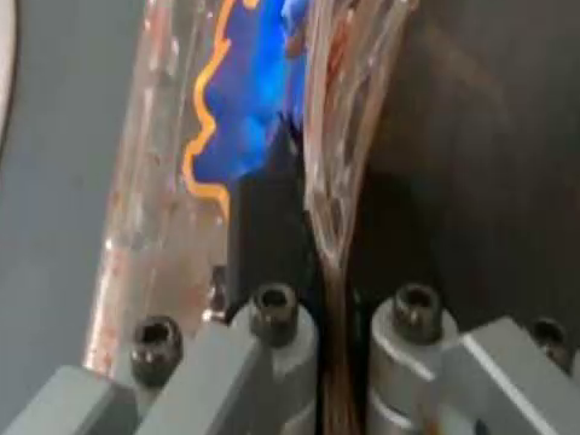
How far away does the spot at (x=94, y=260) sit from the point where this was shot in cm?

20.3

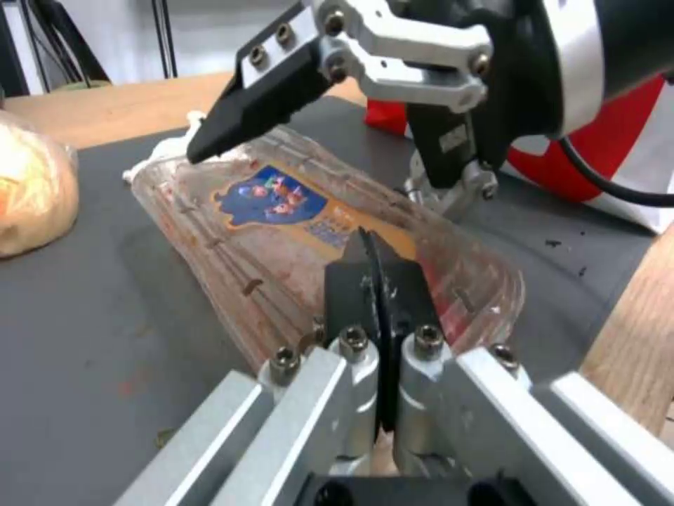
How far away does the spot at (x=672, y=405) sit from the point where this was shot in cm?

14.9

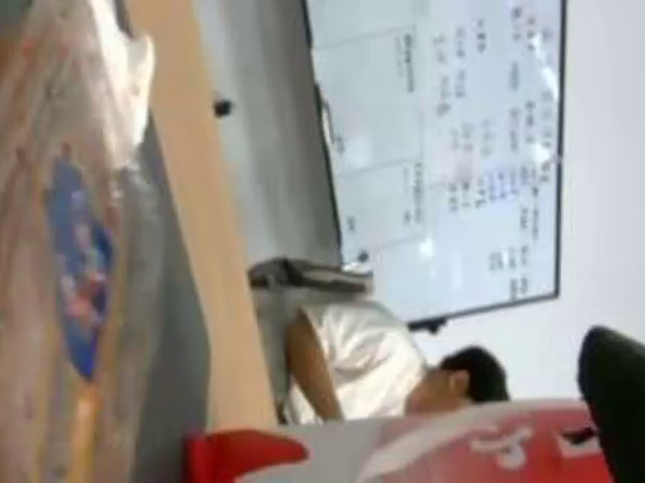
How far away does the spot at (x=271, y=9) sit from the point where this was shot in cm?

288.9

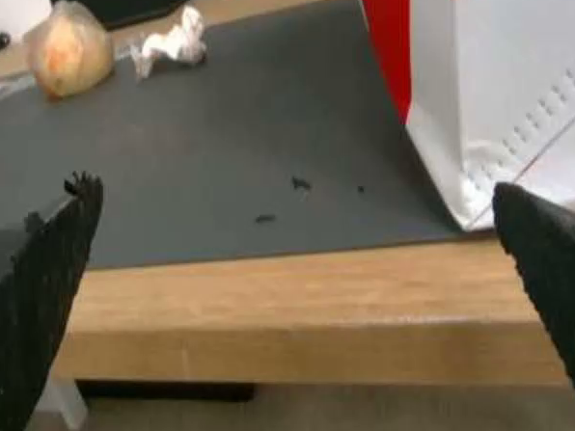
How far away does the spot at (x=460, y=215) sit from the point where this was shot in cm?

17.4

